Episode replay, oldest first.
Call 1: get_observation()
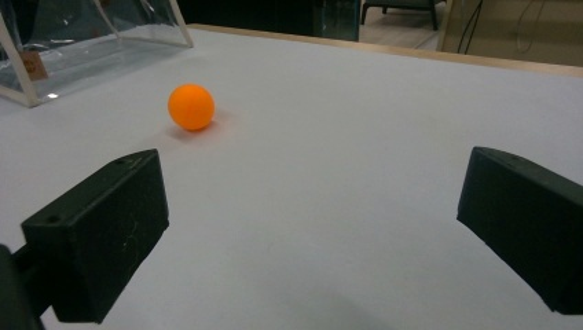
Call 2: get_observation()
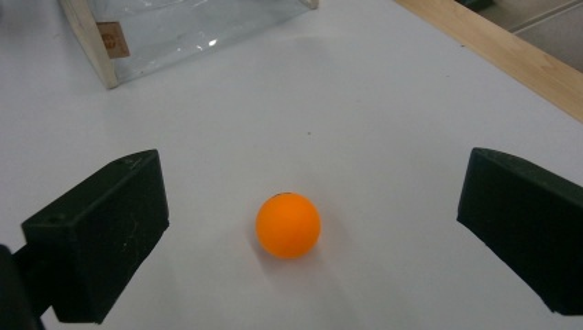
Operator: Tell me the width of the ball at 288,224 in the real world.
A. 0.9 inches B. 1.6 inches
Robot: B
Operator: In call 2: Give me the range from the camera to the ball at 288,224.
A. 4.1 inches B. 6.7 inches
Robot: B
